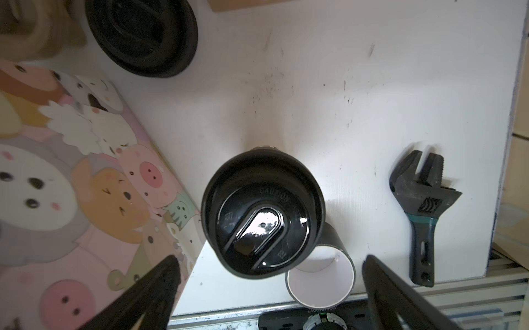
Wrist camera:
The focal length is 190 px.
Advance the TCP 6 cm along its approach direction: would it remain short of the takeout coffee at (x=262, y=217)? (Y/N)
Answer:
N
